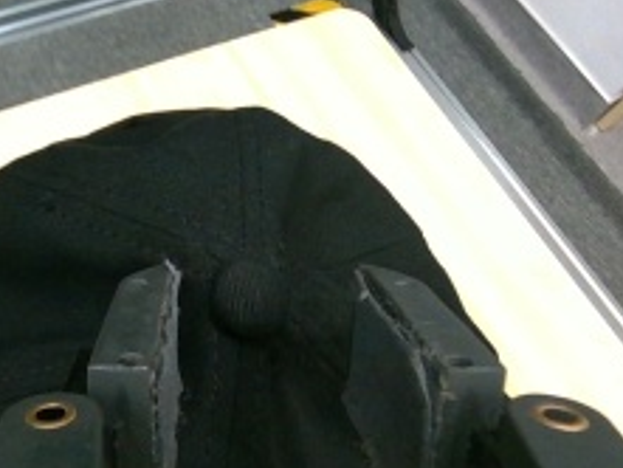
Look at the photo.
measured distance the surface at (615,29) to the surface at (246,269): 1.47 meters
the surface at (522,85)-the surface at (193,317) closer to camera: The surface at (193,317)
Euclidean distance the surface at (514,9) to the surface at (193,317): 1.60 meters
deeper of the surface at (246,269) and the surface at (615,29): The surface at (615,29)
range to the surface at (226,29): 1.38 meters
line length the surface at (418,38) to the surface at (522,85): 0.26 meters
